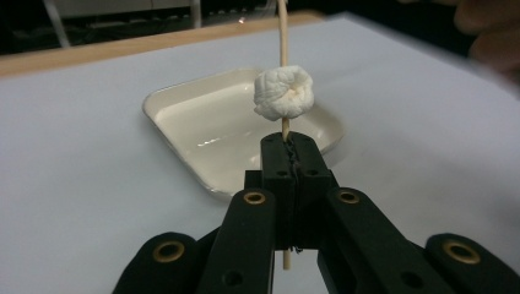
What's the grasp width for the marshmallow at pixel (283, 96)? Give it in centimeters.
Looks like 2.5 centimeters.
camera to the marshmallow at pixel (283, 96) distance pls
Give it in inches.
Estimated at 4.6 inches.
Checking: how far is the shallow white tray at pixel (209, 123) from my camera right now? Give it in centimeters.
I'd estimate 25.9 centimeters.
